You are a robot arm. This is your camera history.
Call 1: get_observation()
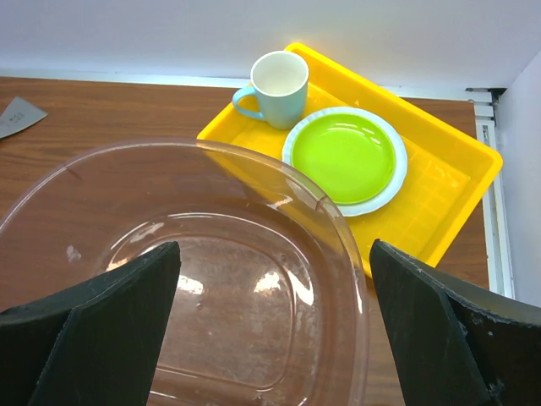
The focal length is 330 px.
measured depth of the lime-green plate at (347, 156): 49.8 centimetres.
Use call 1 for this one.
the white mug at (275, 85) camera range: 48.2 centimetres.
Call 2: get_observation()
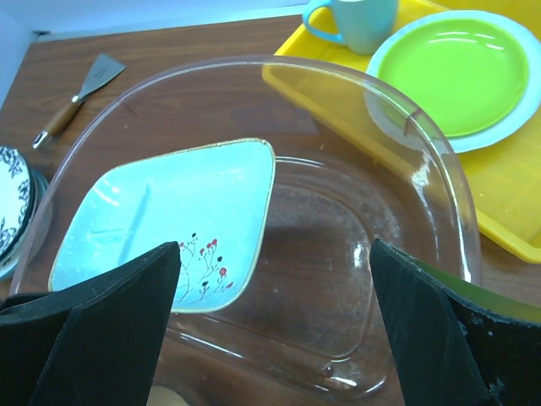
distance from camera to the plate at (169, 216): 28.3 centimetres.
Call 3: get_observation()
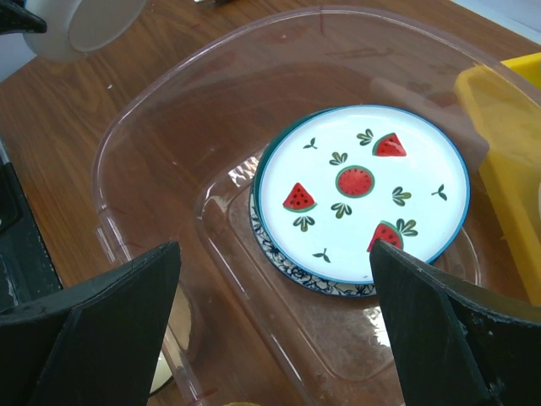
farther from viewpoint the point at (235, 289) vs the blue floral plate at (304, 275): The point at (235, 289).
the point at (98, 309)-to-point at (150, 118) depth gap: 26.2 centimetres.
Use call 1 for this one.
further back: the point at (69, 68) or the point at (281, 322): The point at (69, 68).
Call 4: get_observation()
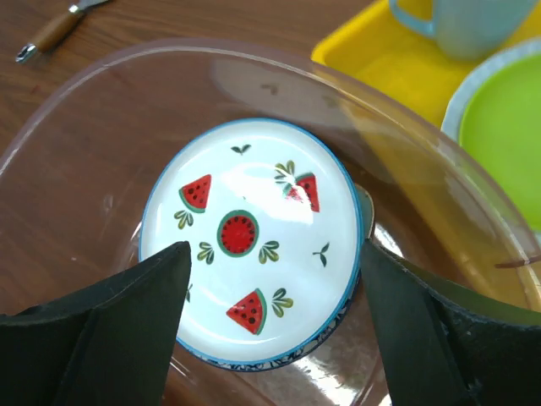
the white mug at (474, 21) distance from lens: 26.0 centimetres.
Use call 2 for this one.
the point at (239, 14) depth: 56.1 centimetres.
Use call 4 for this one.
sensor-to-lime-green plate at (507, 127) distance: 27.1 centimetres.
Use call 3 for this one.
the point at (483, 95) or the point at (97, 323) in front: The point at (97, 323).
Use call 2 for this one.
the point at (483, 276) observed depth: 33.5 centimetres.
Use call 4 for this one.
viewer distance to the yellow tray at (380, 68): 34.7 centimetres.
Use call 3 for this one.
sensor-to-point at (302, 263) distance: 31.9 centimetres.
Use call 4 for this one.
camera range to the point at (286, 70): 20.8 centimetres.
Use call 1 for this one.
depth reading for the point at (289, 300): 46.1 centimetres.
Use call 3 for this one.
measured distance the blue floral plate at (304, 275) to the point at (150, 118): 22.6 centimetres.
